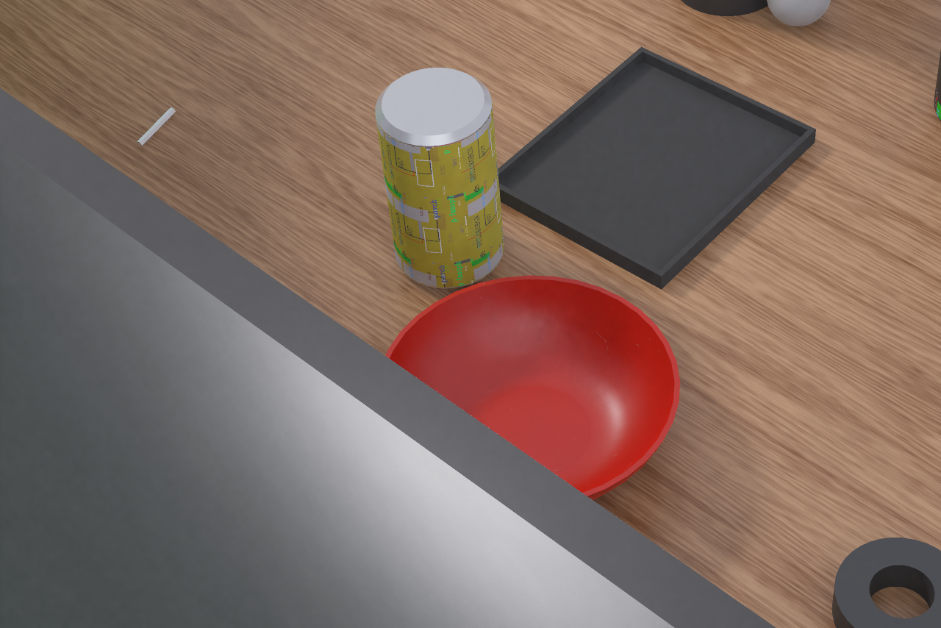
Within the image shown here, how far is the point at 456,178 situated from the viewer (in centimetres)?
108.1

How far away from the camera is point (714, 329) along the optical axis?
1.112 m

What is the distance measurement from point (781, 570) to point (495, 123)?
38.7 centimetres

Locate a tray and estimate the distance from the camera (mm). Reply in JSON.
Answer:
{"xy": [651, 165], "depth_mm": 1205}

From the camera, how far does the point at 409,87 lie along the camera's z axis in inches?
42.90

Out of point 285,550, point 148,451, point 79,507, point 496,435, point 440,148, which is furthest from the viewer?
point 440,148

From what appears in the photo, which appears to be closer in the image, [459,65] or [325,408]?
[325,408]

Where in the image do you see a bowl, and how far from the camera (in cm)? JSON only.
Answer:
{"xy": [550, 373], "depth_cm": 109.2}

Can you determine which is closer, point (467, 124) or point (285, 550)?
point (285, 550)

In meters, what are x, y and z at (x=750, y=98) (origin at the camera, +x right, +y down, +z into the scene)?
(0.181, -0.140, 1.246)

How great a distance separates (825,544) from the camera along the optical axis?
3.296 feet

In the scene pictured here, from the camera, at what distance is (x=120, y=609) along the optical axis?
1048 mm

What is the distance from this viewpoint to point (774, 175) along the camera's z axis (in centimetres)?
118.8

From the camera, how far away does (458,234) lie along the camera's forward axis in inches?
43.80

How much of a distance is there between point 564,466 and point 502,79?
332mm

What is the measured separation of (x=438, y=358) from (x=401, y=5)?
0.349 metres

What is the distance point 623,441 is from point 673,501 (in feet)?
0.143

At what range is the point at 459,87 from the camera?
1086 millimetres

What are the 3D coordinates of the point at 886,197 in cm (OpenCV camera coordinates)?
(25.4, -7.1, 117.5)
